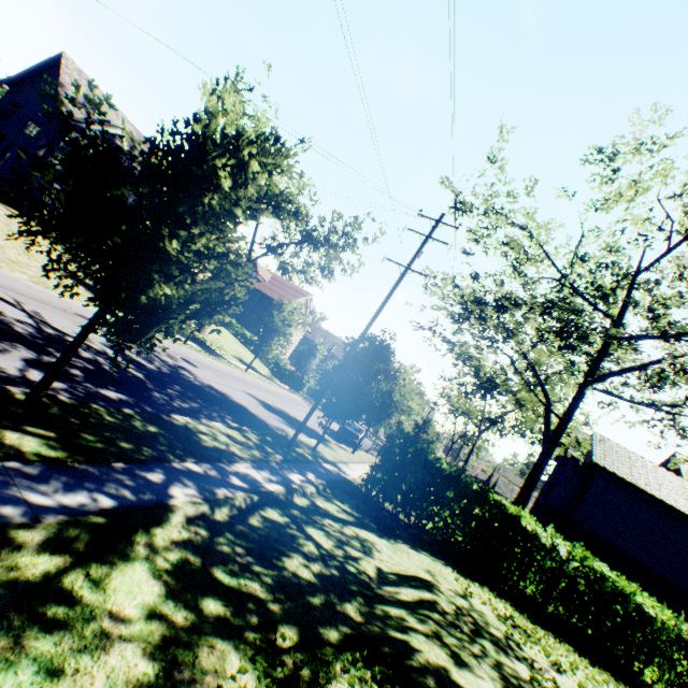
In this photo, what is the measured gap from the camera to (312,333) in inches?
3142

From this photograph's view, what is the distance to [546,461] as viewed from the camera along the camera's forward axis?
557 inches

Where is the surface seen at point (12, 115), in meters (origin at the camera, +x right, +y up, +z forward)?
(-28.38, 19.55, 29.44)

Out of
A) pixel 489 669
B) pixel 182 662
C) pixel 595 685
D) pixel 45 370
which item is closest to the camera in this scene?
pixel 182 662

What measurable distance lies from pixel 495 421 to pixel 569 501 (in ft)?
84.6

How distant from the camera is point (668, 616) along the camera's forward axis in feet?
35.9

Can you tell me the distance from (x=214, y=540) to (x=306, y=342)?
7233cm

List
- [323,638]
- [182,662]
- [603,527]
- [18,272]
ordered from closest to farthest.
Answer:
1. [182,662]
2. [323,638]
3. [18,272]
4. [603,527]

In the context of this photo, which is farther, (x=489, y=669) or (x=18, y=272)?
(x=18, y=272)

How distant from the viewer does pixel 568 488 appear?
20812 mm

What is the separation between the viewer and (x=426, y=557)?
1074 centimetres

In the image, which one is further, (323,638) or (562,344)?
(562,344)

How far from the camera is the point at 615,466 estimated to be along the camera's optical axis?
2033 cm

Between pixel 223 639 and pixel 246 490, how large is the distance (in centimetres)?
400

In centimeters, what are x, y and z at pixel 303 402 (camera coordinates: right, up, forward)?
(-403, -586, 3441)

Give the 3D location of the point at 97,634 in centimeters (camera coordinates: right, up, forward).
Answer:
(-236, -278, 329)

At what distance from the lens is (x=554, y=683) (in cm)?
703

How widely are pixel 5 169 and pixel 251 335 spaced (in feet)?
83.9

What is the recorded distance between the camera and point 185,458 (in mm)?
7500

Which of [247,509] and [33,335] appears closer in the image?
[247,509]

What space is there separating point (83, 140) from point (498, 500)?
50.3 ft

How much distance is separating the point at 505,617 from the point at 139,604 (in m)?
9.56

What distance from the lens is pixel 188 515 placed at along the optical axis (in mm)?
5812
